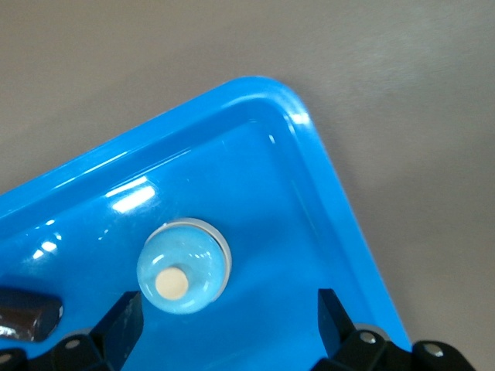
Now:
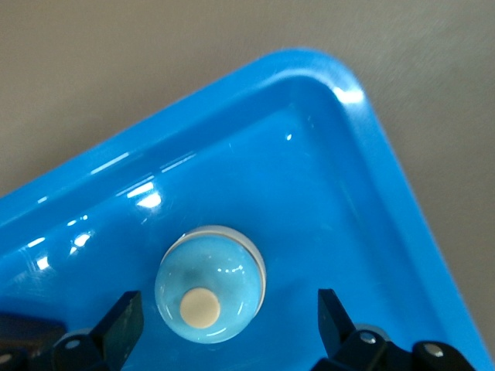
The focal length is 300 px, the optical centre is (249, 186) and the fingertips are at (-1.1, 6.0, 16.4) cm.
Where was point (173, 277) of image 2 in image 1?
[151, 259]
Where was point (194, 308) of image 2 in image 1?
[167, 284]
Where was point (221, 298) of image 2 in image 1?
[190, 276]
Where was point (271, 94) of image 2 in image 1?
[237, 111]
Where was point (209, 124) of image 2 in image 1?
[186, 134]
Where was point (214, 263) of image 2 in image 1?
[186, 248]
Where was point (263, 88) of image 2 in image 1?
[229, 107]
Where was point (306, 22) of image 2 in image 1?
[268, 51]
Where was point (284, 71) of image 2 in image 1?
[245, 94]
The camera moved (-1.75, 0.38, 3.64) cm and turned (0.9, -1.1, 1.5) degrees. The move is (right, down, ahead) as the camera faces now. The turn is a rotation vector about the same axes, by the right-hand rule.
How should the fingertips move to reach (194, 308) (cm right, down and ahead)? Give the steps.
In image 1: (167, 284)
Lens distortion: small
Without the rotation = (167, 284) rotated by (-0.9, 1.1, -1.5) degrees = (175, 291)
Shift in x = 175 - 194 = -19 px
Pixels from centre = 175 - 249 = -74 px
Depth = (focal length * move right - pixels from centre * move ahead) / shift = (300 * (-1.75) - (-74) * 3.64) / (-19) = (-525 - (-269.36)) / (-19) = -255.64 / (-19) = 13.5 cm
Right of the camera = (x - centre x) * depth / focal length = (194 - 249) * 13.5 / 300 = -2.5 cm
Down from the camera = (y - centre y) * depth / focal length = (308 - 186) * 13.5 / 300 = 5.5 cm
Offset = (right, down, depth) - fingertips = (-2.5, 5.5, 13.5) - (-1.1, 6.0, 16.4) = (-1.4, -0.5, -2.9) cm
Between the fingers? maybe
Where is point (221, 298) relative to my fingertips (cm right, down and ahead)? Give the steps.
In image 1: (190, 276)
Lens distortion: small
Without the rotation = (190, 276) rotated by (-0.9, 1.1, -1.5) degrees = (198, 282)
Shift in x = 198 - 221 = -23 px
Pixels from centre = 198 - 249 = -51 px
Depth = (focal length * move right - pixels from centre * move ahead) / shift = (300 * (-1.75) - (-51) * 3.64) / (-23) = (-525 - (-185.64)) / (-23) = -339.36 / (-23) = 14.8 cm
Right of the camera = (x - centre x) * depth / focal length = (221 - 249) * 14.8 / 300 = -1.4 cm
Down from the camera = (y - centre y) * depth / focal length = (298 - 186) * 14.8 / 300 = 5.5 cm
Offset = (right, down, depth) - fingertips = (-1.4, 5.5, 14.8) - (-1.1, 6.0, 16.4) = (-0.3, -0.5, -1.6) cm
Between the fingers? yes
